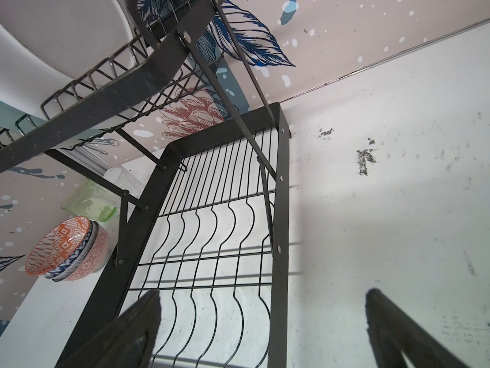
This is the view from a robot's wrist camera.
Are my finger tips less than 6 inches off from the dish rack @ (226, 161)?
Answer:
Nope
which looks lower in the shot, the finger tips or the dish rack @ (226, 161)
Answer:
The finger tips
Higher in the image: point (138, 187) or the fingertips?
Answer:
Point (138, 187)
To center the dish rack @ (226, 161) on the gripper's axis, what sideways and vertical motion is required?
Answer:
Left: 2.9 inches; down: 2.9 inches
